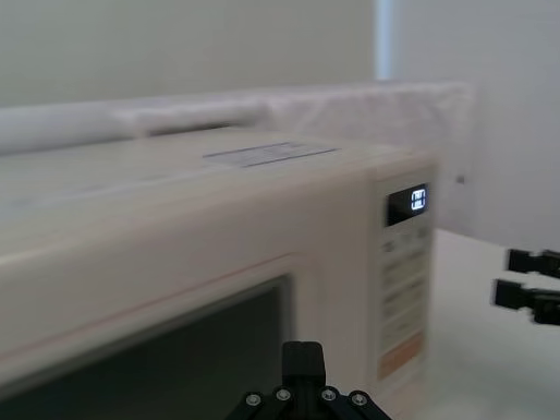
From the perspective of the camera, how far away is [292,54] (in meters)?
0.79

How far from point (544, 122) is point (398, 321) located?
2.200 ft

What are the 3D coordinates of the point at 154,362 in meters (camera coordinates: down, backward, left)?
(0.076, -0.215, 0.062)

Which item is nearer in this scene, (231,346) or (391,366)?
(231,346)

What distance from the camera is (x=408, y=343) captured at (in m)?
0.36

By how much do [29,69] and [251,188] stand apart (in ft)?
1.34

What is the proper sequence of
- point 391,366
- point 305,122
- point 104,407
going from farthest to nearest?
point 305,122 > point 391,366 > point 104,407

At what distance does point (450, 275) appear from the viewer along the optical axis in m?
0.68

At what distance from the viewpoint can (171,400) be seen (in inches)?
9.02

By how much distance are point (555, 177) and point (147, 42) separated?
0.77 meters

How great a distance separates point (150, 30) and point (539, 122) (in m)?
0.71

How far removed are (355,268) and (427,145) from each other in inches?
24.29

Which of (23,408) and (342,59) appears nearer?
(23,408)

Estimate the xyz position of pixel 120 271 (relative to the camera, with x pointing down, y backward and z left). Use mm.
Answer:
(26, -186, 69)

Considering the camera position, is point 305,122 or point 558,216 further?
point 558,216

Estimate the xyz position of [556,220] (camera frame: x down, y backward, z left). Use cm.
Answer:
(2.1, -83.9, -53.7)

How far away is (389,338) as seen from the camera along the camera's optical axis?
0.34 m

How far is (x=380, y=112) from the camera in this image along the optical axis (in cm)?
73.9

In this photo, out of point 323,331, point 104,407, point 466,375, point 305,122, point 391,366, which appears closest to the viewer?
point 104,407

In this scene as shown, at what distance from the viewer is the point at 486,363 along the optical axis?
18.56 inches

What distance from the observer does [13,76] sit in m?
0.49

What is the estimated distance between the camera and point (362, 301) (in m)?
0.30
